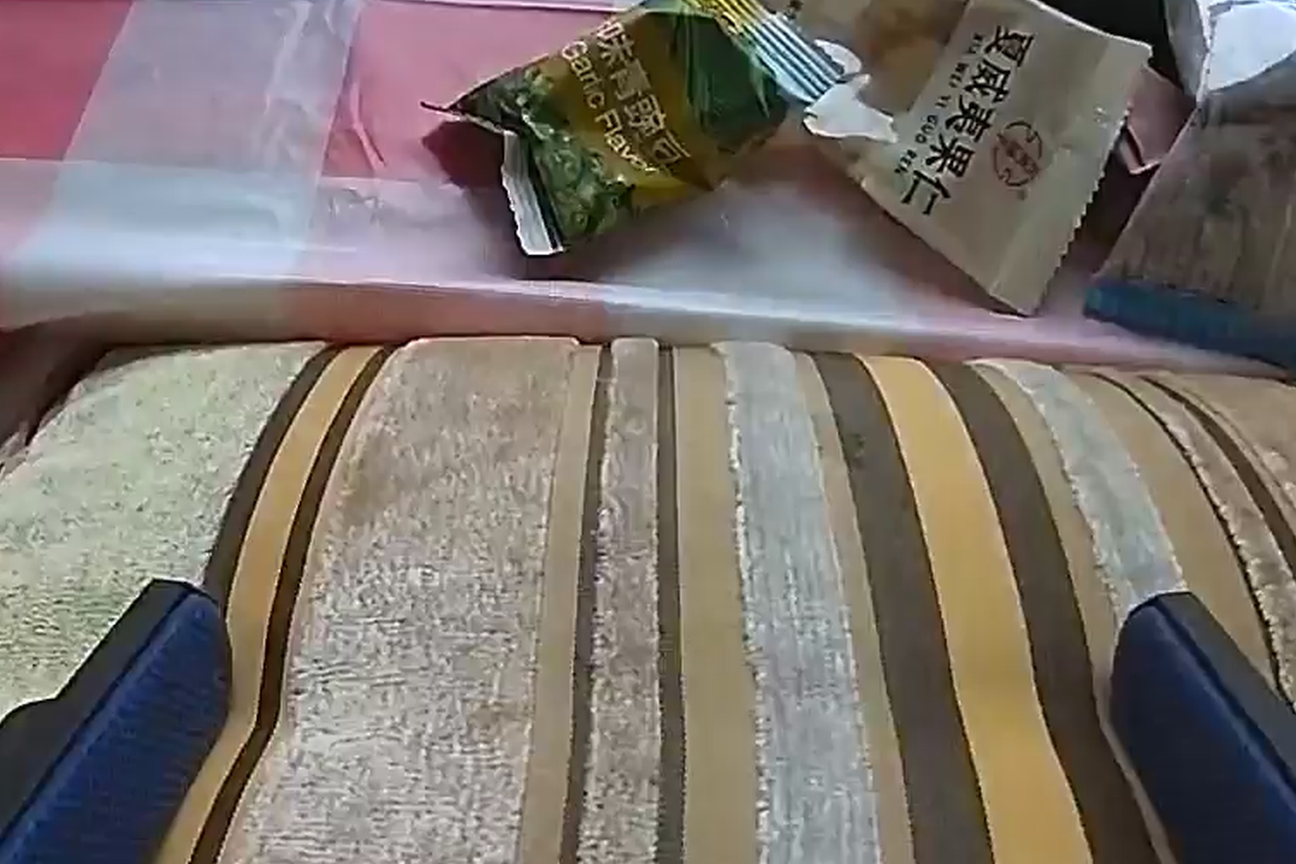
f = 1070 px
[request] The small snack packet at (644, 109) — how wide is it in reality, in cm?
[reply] 3.7 centimeters.
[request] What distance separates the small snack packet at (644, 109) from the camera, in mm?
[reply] 201 millimeters.
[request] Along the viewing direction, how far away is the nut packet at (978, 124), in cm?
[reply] 20.1 centimeters.
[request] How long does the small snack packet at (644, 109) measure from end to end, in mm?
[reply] 64 millimeters.
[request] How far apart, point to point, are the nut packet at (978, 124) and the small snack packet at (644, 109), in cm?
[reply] 6.5 centimeters.
